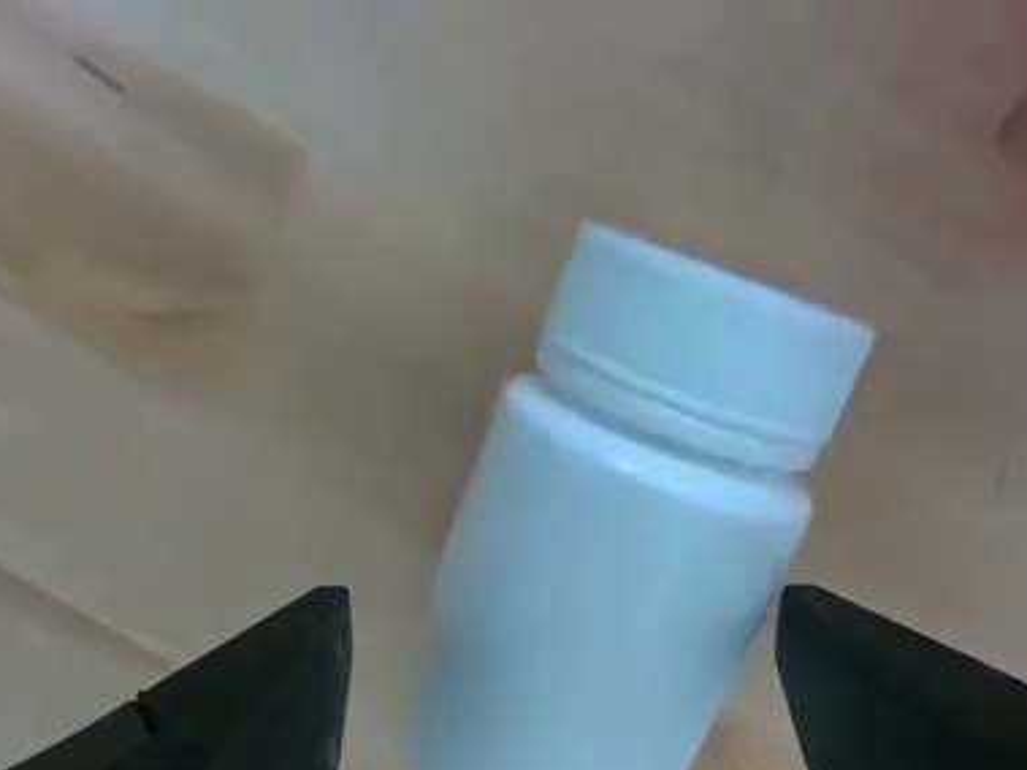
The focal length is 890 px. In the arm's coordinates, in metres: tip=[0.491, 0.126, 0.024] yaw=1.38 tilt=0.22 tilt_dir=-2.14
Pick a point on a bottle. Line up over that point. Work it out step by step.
Bottle: at (630, 524)
Going straight down, the gripper lands at: (587, 633)
Error right in the picture ≈ 0.005 m
Error up in the picture ≈ 0.018 m
Picture right, in the arm's axes = (cos(yaw), sin(yaw)) = (cos(1.38), sin(1.38)) = (0.190, 0.982)
Picture up, in the arm's axes = (-sin(yaw), cos(yaw)) = (-0.982, 0.190)
Move = error right × picture right + error up × picture up = 0.005 × (0.190, 0.982) + 0.018 × (-0.982, 0.190) = (-0.017, 0.008) m
Goal = tip + move = (0.491, 0.126) + (-0.017, 0.008) = (0.474, 0.134) m
Length of the move = √((-0.017)² + 0.008²) = 0.019 m
Lined up to begin with (within 0.02 m)? 0.019 < 0.02, so yes
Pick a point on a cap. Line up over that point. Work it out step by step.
Cap: at (708, 356)
Going straight down, the gripper lands at: (587, 633)
Error right in the picture ≈ 0.012 m
Error up in the picture ≈ 0.036 m
Picture right, in the arm's axes = (cos(yaw), sin(yaw)) = (cos(1.38), sin(1.38)) = (0.190, 0.982)
Picture up, in the arm's axes = (-sin(yaw), cos(yaw)) = (-0.982, 0.190)
Move = error right × picture right + error up × picture up = 0.012 × (0.190, 0.982) + 0.036 × (-0.982, 0.190) = (-0.033, 0.019) m
Goal = tip + move = (0.491, 0.126) + (-0.033, 0.019) = (0.458, 0.145) m
Length of the move = √((-0.033)² + 0.019²) = 0.038 m
Lined up to begin with (within 0.02 m)? 0.038 ≥ 0.02, so no
